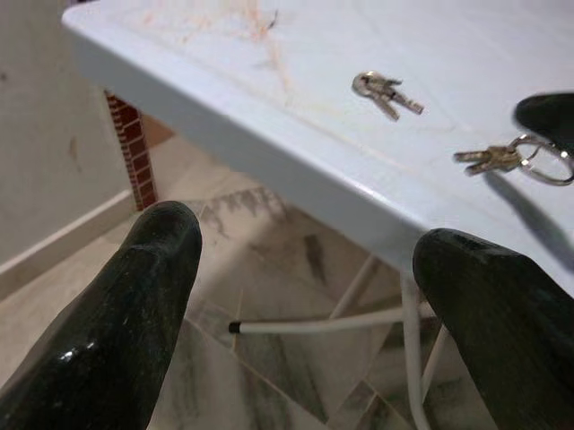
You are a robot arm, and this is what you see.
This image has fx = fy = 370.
Quick one: depth of pixel x=37, y=270? Use millimeters. Just the number. Answer: 860
Report the depth value at pixel x=453, y=202. Use millimeters. Just the number. Answer: 198
Depth reading at pixel x=255, y=322? Use millimeters. Just the number. Answer: 838
